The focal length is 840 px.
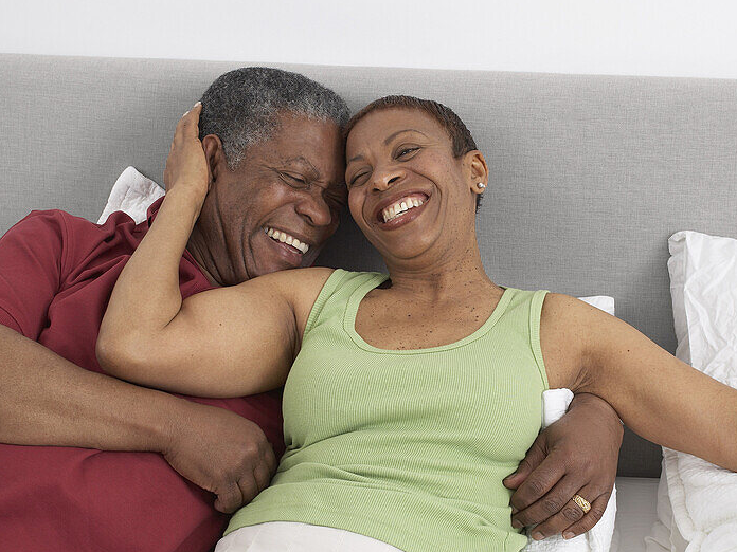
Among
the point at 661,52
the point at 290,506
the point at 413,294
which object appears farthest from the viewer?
the point at 661,52

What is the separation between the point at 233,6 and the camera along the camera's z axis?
181cm

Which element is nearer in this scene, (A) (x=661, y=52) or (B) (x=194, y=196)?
(B) (x=194, y=196)

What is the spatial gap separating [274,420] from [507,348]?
427 mm

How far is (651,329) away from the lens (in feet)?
5.46

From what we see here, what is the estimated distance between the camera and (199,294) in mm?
1383

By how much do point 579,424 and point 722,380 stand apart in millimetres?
319

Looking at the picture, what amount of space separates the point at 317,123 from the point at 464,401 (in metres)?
0.58

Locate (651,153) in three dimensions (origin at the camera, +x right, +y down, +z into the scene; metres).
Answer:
(0.54, -0.24, 1.60)

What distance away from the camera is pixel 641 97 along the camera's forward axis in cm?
159

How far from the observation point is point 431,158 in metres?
1.41

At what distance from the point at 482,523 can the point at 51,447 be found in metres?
0.64

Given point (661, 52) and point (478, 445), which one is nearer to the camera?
point (478, 445)

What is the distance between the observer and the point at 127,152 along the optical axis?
1744mm

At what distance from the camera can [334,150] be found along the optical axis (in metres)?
1.52

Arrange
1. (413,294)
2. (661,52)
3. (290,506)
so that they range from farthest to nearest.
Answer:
(661,52)
(413,294)
(290,506)

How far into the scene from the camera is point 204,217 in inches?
60.4

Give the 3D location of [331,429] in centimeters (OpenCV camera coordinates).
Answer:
(-5, 23, 129)

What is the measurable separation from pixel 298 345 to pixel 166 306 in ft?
0.78

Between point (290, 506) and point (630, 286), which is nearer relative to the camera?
point (290, 506)

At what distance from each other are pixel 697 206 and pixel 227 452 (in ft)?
3.23

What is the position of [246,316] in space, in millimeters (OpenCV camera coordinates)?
(-194, 64, 1350)

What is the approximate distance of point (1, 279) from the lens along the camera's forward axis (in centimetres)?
133
